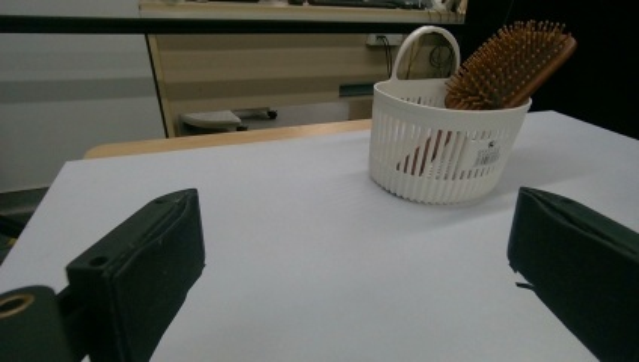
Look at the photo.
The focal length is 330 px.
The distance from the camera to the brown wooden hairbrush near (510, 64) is 0.339 m.
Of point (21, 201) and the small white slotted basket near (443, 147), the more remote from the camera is point (21, 201).
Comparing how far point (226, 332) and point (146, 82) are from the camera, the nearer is point (226, 332).
